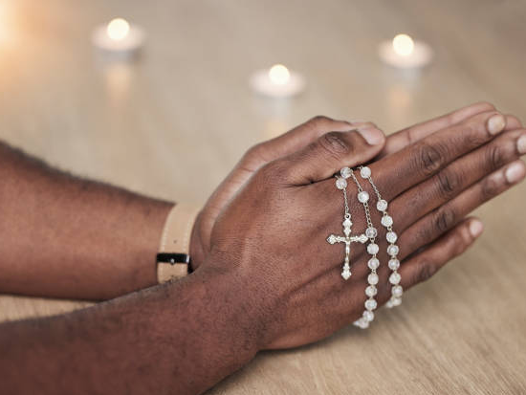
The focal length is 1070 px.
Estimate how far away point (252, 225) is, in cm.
54.8
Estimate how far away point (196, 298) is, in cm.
53.4
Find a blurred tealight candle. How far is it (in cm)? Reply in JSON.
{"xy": [277, 82], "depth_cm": 82.3}
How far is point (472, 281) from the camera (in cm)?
63.3
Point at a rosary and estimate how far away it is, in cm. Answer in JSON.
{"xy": [371, 243], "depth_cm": 55.8}
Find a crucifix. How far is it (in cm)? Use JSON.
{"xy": [347, 243], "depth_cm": 55.1}
